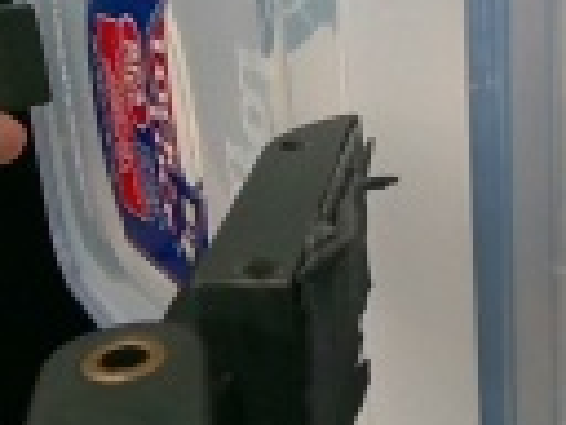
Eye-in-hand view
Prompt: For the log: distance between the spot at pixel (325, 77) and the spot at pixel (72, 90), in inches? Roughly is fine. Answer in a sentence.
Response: The Euclidean distance from the spot at pixel (325, 77) to the spot at pixel (72, 90) measures 5 inches.

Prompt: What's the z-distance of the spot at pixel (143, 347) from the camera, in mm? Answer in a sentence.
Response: The range from the camera to the spot at pixel (143, 347) is 72 millimeters.

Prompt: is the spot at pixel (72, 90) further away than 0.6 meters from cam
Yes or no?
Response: No

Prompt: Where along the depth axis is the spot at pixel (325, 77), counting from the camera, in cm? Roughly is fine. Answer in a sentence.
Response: The camera sees the spot at pixel (325, 77) at a depth of 13 centimeters.

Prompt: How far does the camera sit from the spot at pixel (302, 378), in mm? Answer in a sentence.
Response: Measured from the camera, the spot at pixel (302, 378) is 75 millimeters away.

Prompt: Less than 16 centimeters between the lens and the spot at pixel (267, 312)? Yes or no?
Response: Yes

